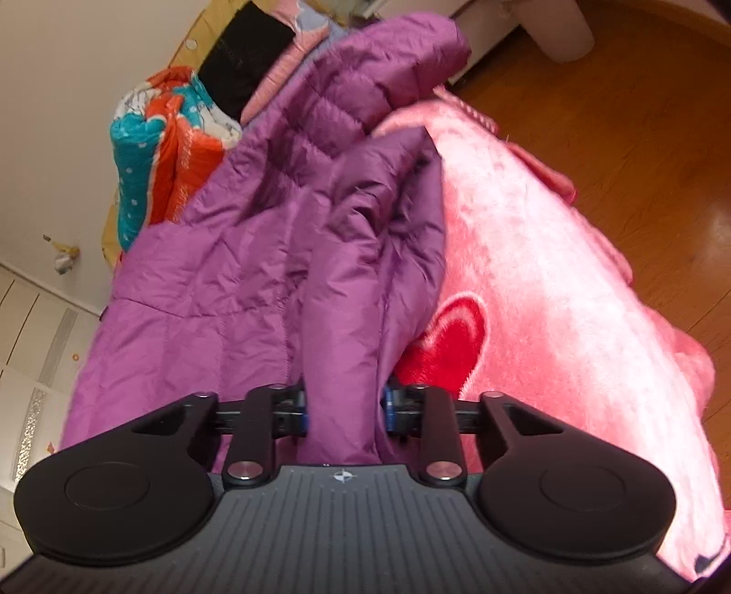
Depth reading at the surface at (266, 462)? 6.1 cm
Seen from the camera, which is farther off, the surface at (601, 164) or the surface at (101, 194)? the surface at (101, 194)
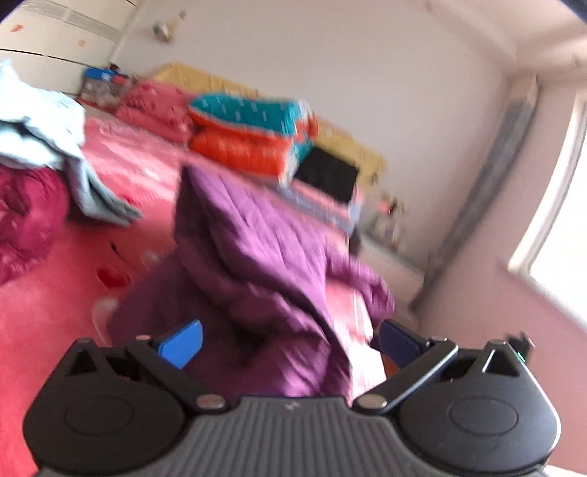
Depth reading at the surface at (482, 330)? 117.9 cm
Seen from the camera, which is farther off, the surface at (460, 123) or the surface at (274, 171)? the surface at (460, 123)
